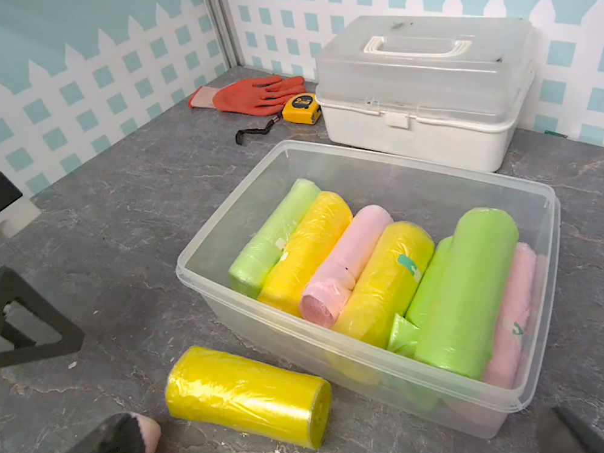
the green roll at (455, 346) measured width (millimeters): 46
far object the pink roll at (329, 288) vs the storage box at (427, 194): storage box
proximity winner the green roll at (455, 346) vs the yellow roll at (224, 388): green roll
